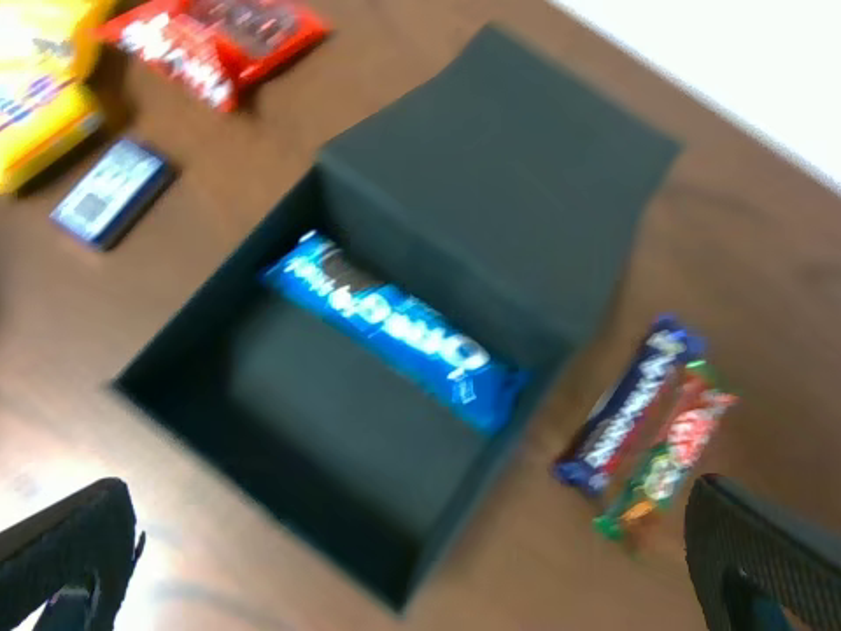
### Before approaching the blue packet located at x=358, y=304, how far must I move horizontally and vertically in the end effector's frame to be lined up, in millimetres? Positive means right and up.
(-29, -75)

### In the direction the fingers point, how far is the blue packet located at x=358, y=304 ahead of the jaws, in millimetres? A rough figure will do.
262

